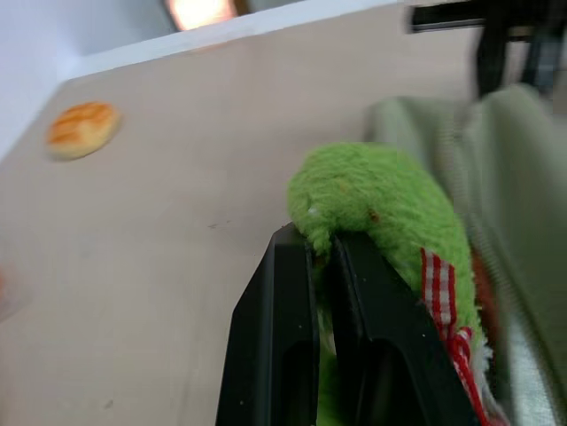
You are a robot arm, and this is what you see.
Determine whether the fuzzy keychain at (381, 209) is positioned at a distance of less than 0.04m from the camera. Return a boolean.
false
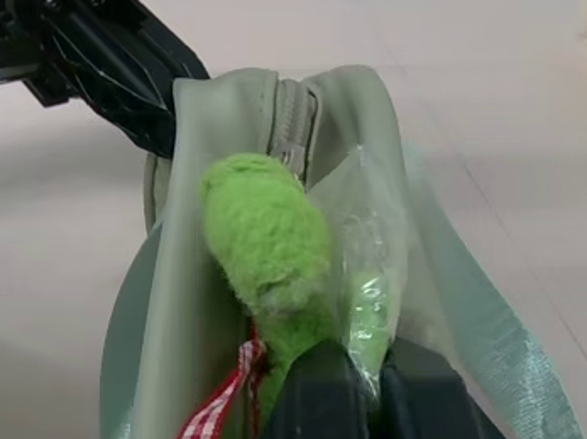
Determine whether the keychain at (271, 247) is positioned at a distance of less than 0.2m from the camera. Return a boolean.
true
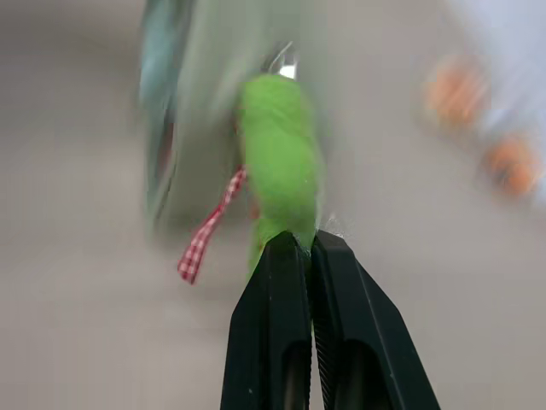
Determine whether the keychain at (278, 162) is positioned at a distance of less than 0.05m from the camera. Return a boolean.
false
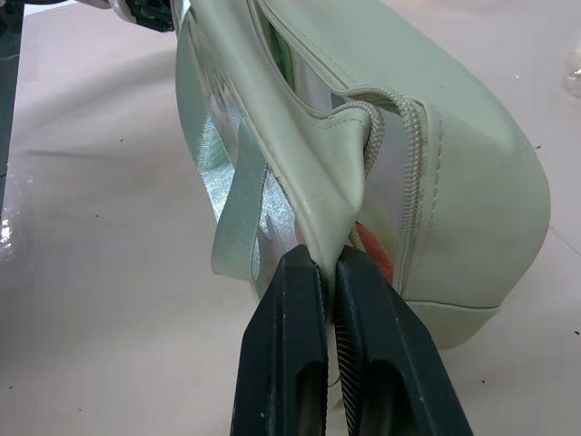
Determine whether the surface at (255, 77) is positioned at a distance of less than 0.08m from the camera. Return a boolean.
false
